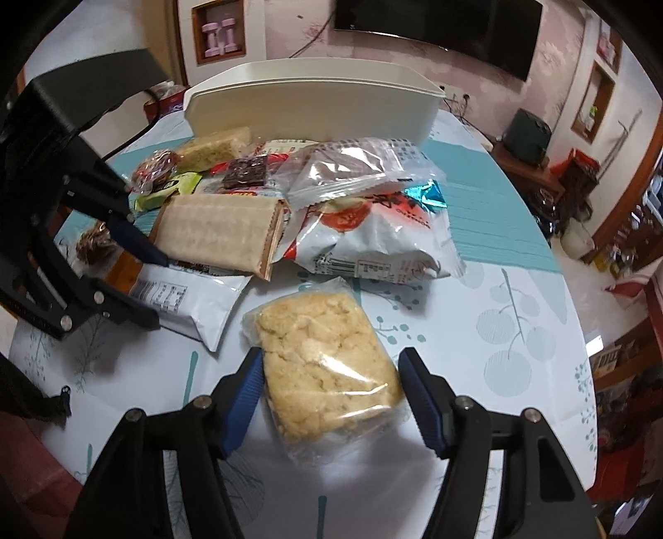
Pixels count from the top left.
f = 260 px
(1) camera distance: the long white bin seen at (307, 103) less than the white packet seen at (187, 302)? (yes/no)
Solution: no
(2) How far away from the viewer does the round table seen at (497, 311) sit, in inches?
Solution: 6.1 in
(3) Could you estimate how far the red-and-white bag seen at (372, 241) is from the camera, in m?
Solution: 0.136 m
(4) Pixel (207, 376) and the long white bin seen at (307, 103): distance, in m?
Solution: 0.263 m
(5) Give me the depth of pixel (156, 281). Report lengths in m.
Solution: 0.137 m
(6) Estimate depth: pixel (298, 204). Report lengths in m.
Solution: 0.130 m
